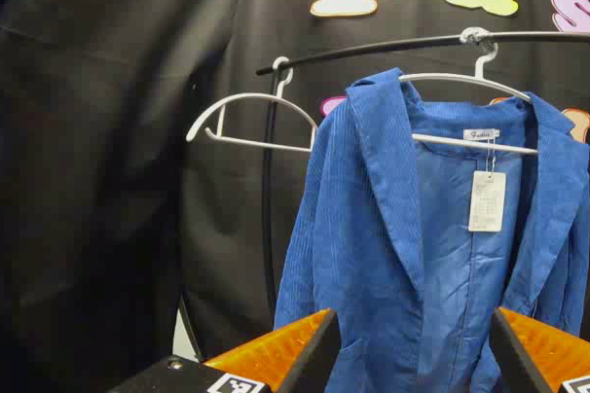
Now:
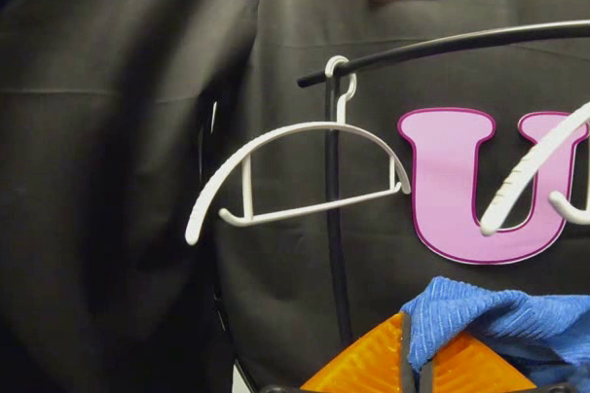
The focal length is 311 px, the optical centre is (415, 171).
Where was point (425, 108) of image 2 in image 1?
[340, 96]
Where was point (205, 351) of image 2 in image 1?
[160, 276]
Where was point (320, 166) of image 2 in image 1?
[263, 132]
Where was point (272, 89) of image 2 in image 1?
[237, 76]
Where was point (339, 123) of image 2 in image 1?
[277, 97]
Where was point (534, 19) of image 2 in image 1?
[423, 35]
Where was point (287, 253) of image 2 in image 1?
[233, 195]
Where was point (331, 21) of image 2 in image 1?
[285, 30]
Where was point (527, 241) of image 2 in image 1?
hidden
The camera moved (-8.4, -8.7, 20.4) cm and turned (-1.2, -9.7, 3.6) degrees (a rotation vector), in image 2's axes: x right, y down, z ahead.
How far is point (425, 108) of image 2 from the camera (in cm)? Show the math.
Same point in image 1: (340, 96)
Lens distortion: too large to triangulate
Depth by eye ≈ 47.7 cm
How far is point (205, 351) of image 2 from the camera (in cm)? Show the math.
Same point in image 1: (160, 276)
Lens distortion: too large to triangulate
Depth by eye ≈ 38.4 cm
